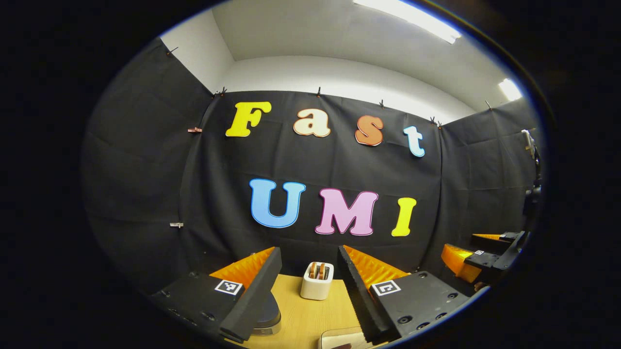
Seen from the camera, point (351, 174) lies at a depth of 0.874m.
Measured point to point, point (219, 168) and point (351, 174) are 0.826m apart.
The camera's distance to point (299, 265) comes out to 0.801m.
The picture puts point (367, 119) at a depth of 0.913m.
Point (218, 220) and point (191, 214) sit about 0.222m from each other.
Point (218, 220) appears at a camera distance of 0.805m.
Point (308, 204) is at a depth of 0.864m.
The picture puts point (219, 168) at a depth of 0.870m.
